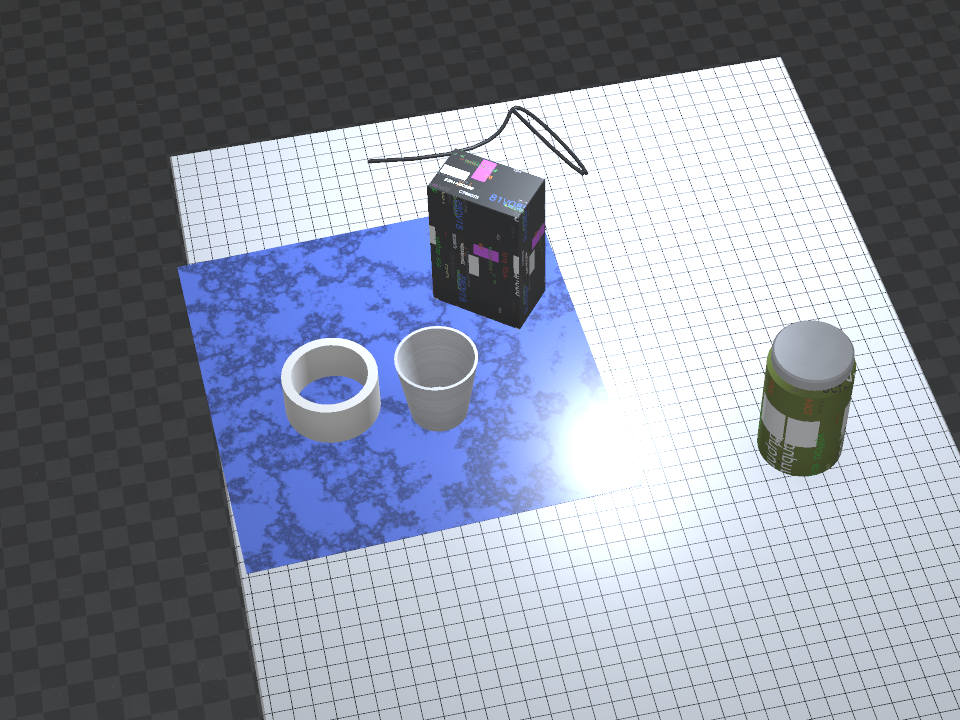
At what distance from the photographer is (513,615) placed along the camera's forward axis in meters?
1.969

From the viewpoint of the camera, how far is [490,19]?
12.786 ft

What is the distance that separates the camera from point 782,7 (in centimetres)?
389.9

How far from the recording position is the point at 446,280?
2.190 m

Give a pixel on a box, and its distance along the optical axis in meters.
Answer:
(487, 237), 2.108 meters

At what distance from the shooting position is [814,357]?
1970 millimetres

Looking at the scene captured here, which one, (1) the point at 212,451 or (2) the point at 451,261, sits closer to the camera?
(2) the point at 451,261

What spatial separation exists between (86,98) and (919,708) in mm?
2316

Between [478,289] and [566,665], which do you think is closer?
[566,665]

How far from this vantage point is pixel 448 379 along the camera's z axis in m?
2.132

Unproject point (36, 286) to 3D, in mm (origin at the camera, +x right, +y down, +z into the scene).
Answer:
(-728, -121, 3500)

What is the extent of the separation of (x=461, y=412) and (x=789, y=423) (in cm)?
32.3

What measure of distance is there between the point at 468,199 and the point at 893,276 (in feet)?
5.073

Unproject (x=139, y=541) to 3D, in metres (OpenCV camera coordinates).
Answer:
(-0.506, 0.270, 3.166)

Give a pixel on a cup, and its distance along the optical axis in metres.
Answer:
(437, 375), 2.131 metres

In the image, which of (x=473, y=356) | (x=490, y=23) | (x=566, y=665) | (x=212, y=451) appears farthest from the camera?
(x=490, y=23)

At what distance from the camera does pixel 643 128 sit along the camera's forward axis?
237.9cm

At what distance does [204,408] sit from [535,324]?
4.052 ft

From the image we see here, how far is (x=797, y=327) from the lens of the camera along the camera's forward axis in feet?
6.541
